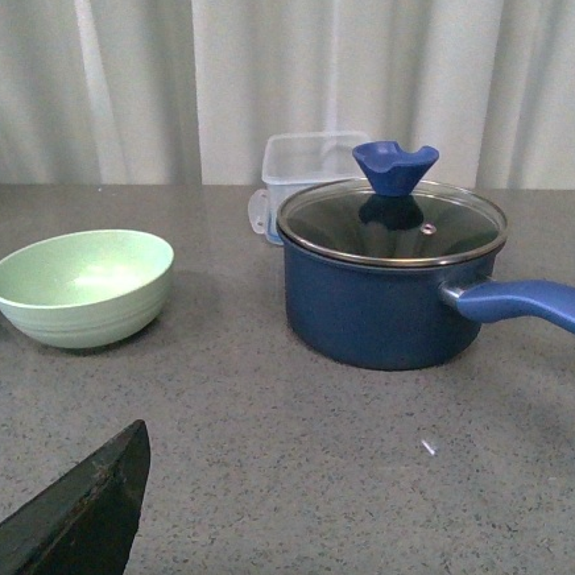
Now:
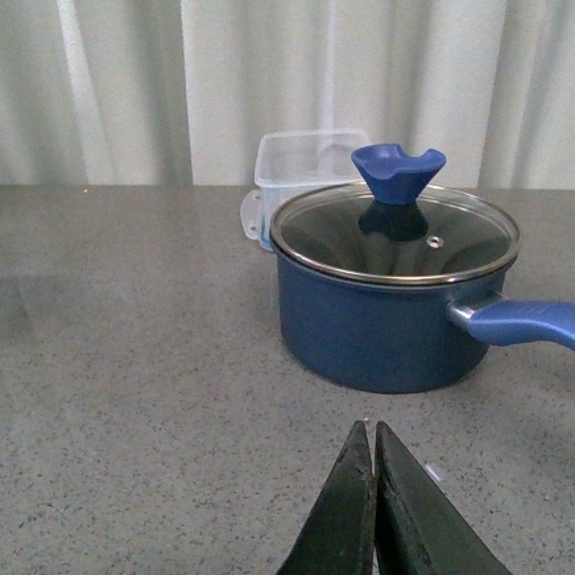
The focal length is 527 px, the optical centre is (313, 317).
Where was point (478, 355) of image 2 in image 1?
[469, 335]
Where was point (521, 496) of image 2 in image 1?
[505, 458]
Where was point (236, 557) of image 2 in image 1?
[246, 506]
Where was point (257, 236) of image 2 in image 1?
[264, 231]
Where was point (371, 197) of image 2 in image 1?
[371, 192]
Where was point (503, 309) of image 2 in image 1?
[489, 288]
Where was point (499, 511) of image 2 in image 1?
[484, 470]
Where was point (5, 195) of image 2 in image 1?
[23, 194]
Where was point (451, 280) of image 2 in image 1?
[443, 262]
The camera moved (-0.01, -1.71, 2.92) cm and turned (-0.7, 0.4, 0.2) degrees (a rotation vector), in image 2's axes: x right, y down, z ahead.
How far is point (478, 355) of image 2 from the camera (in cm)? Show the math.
Same point in image 1: (469, 335)
Lens distortion: small
Corrected for the turn = (469, 335) rotated by (0.7, -0.4, -0.2) degrees = (465, 328)
Disparity in y = 328 - 355 = -27 px
Pixels from centre = 328 - 317 = 11 px
Depth = (focal length * move down - pixels from centre * move ahead) / disparity = (527 * (-1.71) - 11 * 2.92) / (-27) = (-901.17 - 32.12) / (-27) = -933.29 / (-27) = 34.6 cm
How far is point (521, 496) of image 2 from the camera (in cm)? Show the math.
Same point in image 1: (505, 458)
Lens distortion: small
Corrected for the turn = (505, 458) rotated by (0.7, -0.4, -0.2) degrees = (501, 450)
Disparity in y = 450 - 496 = -46 px
Pixels from centre = 450 - 317 = 133 px
Depth = (focal length * move down - pixels from centre * move ahead) / disparity = (527 * (-1.71) - 133 * 2.92) / (-46) = (-901.17 - 388.36) / (-46) = -1289.53 / (-46) = 28.0 cm
